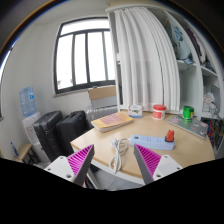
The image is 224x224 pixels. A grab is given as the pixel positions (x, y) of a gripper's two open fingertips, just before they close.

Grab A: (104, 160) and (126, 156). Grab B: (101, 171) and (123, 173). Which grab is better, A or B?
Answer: A

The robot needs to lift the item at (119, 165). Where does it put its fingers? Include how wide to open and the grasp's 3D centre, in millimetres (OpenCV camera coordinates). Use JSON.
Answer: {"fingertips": [[112, 154], [124, 156]], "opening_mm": 46, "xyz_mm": [22, 154, 285]}

